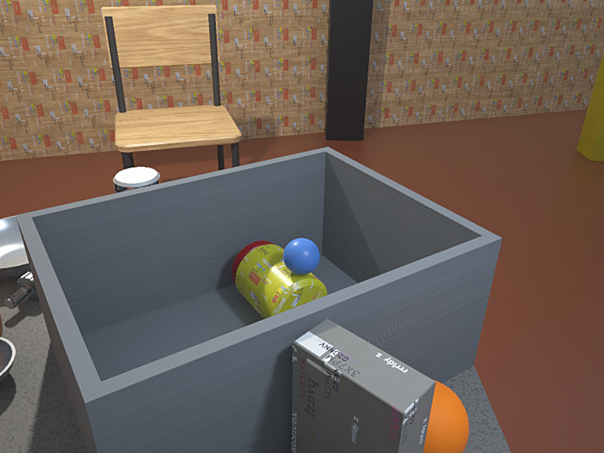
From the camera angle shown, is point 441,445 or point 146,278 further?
point 146,278

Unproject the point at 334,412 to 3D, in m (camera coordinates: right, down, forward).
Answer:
(0.025, 0.139, 0.399)

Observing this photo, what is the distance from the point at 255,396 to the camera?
42.4 cm

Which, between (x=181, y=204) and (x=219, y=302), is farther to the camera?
(x=219, y=302)

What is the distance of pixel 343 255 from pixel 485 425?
30.1 centimetres

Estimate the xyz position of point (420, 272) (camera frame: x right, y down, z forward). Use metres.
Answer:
(0.107, 0.042, 0.478)

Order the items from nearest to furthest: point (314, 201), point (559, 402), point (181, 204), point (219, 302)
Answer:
point (181, 204) → point (219, 302) → point (314, 201) → point (559, 402)

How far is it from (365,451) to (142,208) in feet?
1.231

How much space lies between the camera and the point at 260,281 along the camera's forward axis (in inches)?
24.98

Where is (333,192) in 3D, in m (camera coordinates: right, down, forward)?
(0.044, -0.047, 0.742)

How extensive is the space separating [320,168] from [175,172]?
2145 mm

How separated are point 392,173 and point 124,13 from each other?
1490mm

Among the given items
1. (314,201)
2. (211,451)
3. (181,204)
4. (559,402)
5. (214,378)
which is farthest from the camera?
(559,402)

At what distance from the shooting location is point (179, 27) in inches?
80.59

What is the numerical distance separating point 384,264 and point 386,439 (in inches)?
13.16

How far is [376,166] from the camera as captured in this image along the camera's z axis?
2.873m

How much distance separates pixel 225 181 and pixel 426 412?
388 millimetres

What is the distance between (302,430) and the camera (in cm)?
44.0

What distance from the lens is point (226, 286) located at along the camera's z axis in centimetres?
73.6

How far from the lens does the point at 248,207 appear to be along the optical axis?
70.0 cm

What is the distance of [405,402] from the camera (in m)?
0.353

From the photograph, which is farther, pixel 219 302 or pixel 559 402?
pixel 559 402

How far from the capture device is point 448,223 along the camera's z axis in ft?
1.862
